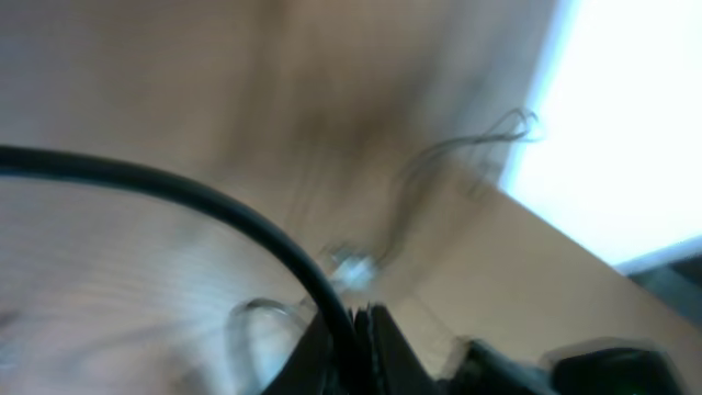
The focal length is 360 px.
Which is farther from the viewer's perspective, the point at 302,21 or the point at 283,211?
the point at 283,211

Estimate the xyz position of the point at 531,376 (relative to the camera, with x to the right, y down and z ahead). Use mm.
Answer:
(98, 99, 196)

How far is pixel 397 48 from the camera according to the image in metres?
0.244

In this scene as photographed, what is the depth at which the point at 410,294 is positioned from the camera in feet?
3.391

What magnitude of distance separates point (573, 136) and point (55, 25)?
746 mm

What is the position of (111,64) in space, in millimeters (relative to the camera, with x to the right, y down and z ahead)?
(-89, -49, 129)

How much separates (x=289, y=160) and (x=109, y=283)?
0.126m

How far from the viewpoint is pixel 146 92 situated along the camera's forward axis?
0.474 ft

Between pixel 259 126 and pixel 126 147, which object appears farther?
pixel 259 126

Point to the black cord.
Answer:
(208, 203)

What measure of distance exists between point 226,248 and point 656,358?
28.5 cm

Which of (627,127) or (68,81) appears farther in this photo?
(627,127)

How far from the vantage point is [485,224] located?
3.439 ft

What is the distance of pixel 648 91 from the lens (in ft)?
1.570

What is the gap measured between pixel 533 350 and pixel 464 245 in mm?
320

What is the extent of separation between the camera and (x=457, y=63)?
0.323m

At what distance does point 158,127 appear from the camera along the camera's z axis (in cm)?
15.8

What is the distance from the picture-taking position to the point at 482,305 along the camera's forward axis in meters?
0.980
